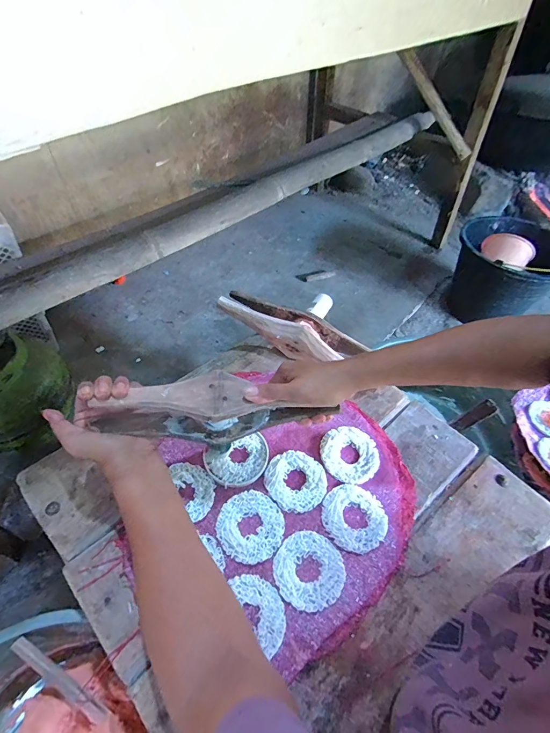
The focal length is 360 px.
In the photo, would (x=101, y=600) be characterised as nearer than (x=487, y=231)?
Yes

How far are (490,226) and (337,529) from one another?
1.15 m

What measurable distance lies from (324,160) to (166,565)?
1065 mm

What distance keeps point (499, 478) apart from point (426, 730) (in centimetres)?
35.7

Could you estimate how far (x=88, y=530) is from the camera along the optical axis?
17.10 inches

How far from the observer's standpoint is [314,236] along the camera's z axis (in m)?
1.45

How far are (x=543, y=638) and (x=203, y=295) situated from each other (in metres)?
1.14

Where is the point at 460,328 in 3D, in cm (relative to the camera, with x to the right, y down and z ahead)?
(20.3, -4.1, 39.3)

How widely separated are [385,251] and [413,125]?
1.410 ft

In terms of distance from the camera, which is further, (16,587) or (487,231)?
(487,231)

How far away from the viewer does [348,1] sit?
53.6 cm

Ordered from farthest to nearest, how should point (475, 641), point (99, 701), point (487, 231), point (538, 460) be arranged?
point (487, 231)
point (538, 460)
point (99, 701)
point (475, 641)

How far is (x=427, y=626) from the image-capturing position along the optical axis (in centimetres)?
39.4

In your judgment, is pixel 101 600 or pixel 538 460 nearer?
pixel 101 600

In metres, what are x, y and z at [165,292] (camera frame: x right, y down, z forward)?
(-0.375, -0.255, 1.234)

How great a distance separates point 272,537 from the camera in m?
0.44

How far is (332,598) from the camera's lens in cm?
40.0

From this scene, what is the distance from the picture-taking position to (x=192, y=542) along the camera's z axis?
0.35 meters

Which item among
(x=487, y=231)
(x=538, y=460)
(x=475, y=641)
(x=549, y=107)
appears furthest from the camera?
(x=549, y=107)

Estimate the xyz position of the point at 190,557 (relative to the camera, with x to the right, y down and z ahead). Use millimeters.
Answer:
(-79, 178, 335)

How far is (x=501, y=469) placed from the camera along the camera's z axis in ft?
1.69

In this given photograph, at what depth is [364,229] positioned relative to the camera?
1.53m

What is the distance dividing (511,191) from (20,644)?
2.08m
